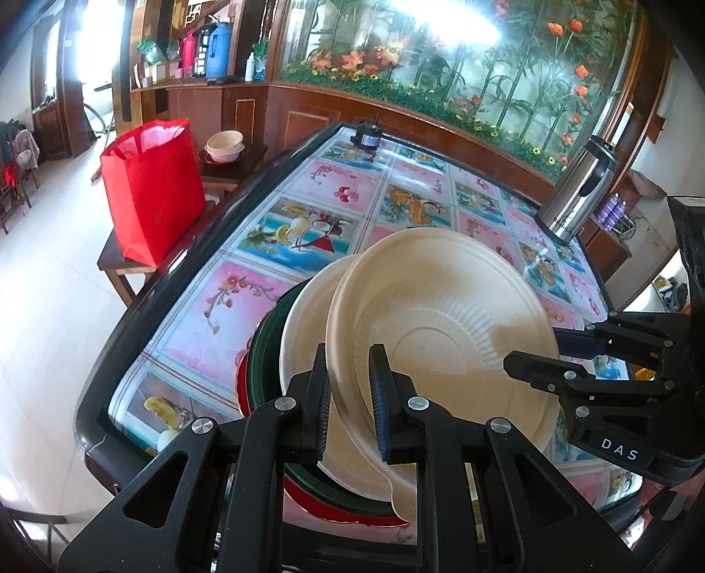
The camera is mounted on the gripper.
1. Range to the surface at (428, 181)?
20.6 inches.
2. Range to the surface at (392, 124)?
45.0 inches.
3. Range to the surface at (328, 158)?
19.4 inches.
